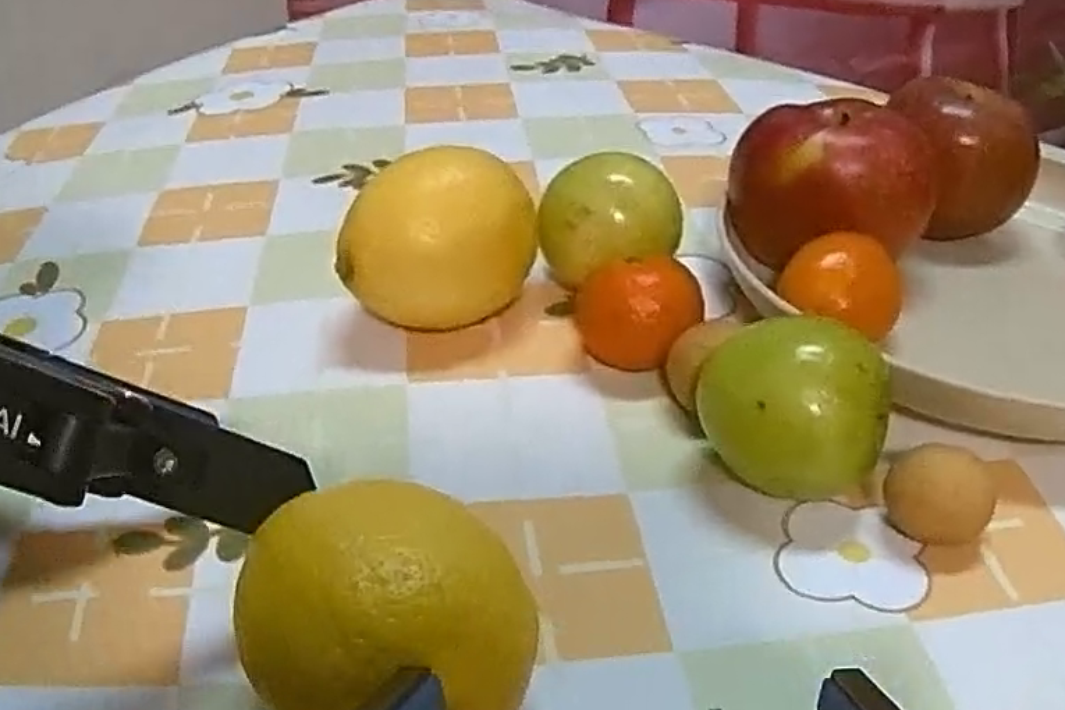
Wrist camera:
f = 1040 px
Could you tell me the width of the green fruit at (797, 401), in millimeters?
47 mm
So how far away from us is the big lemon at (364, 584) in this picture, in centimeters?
15 cm
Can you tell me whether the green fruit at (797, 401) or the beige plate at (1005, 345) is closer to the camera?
the green fruit
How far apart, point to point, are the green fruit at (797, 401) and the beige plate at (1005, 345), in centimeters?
12 cm
